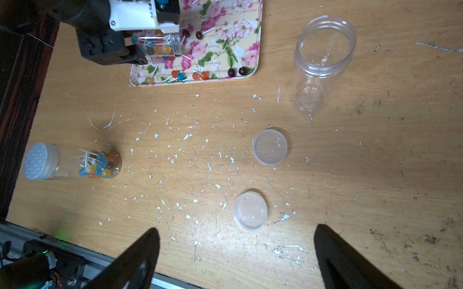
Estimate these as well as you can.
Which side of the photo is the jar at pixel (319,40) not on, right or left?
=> left
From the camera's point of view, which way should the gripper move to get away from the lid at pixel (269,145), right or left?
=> left
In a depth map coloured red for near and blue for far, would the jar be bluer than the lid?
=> no
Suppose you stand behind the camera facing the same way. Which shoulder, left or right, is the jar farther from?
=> left
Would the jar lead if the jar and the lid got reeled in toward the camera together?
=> yes
